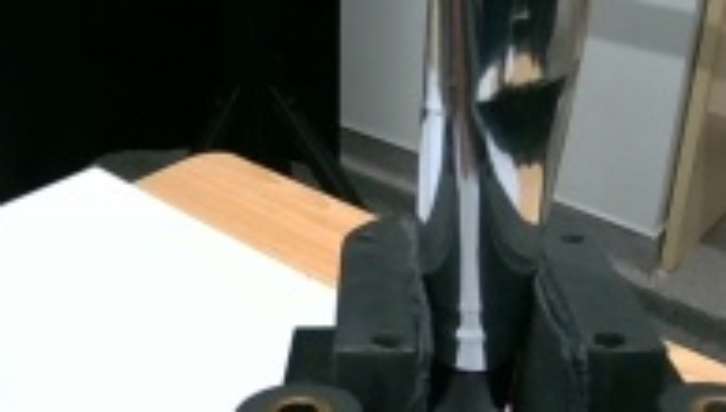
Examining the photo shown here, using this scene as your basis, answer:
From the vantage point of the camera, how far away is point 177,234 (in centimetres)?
47.9

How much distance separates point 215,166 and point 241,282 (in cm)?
17.7

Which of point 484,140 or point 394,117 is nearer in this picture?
point 484,140

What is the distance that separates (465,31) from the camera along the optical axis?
0.068m

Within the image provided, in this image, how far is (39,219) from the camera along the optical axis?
0.496 meters

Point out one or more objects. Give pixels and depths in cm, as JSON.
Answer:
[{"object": "brush", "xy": [510, 50], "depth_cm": 6.8}]

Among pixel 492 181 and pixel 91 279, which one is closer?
pixel 492 181

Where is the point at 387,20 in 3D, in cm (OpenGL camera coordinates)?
(5.2, 37.5, -166.4)

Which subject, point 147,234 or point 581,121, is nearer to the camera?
point 147,234

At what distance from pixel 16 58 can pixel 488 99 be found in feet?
3.926

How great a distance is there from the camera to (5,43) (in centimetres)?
112.7

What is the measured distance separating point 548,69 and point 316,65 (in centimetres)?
141.7

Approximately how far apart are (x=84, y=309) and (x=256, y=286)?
0.286 ft

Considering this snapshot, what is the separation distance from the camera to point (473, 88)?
2.76 inches

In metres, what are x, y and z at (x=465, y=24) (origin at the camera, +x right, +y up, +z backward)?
(0.009, 0.015, -0.068)

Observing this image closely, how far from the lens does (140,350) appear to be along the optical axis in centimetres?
38.8

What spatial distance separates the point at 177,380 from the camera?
1.208 feet

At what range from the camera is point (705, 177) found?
144.5 centimetres
